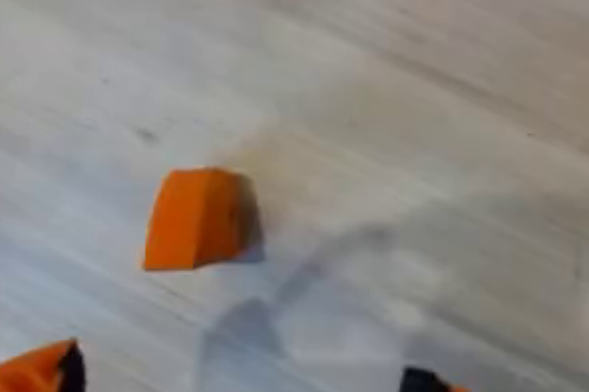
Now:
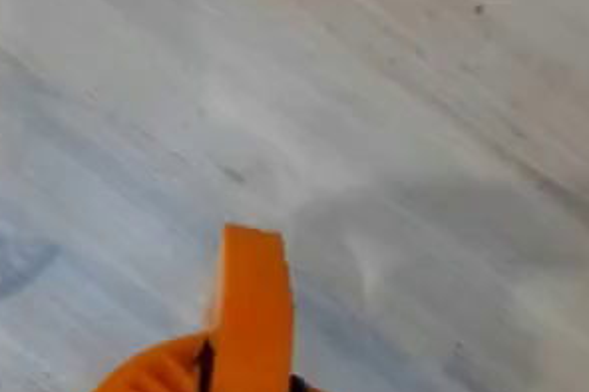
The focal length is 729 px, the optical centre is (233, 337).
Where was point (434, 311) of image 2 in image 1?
[368, 235]
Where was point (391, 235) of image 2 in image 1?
[309, 165]
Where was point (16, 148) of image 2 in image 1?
out of view
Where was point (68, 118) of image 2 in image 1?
out of view
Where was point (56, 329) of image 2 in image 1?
[3, 319]
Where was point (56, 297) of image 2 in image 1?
out of view
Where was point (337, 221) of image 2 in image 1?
[253, 161]
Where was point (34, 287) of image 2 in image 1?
out of view
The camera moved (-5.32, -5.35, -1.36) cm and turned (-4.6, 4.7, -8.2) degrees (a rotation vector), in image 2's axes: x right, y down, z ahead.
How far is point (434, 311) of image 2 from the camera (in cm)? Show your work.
Same point in image 1: (368, 235)
Lens distortion: small
Corrected for the turn = (368, 235) rotated by (4.6, -4.7, 8.2) degrees = (326, 193)
Parallax in y = 193 - 311 = -118 px
Pixels from centre = 193 - 337 = -144 px
Depth = (focal length × move down - pixels from centre × move ahead) / parallax = (729 × (-5.35) - (-144) × (-1.36)) / (-118) = (-3900.15 - 195.84) / (-118) = -4095.99 / (-118) = 34.7 cm
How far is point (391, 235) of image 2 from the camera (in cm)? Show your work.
Same point in image 1: (309, 165)
Lens distortion: small
Corrected for the turn = (309, 165) rotated by (4.6, -4.7, 8.2) degrees = (278, 112)
Parallax in y = 112 - 235 = -123 px
Pixels from centre = 112 - 337 = -225 px
Depth = (focal length × move down - pixels from centre × move ahead) / parallax = (729 × (-5.35) - (-225) × (-1.36)) / (-123) = (-3900.15 - 306) / (-123) = -4206.15 / (-123) = 34.2 cm
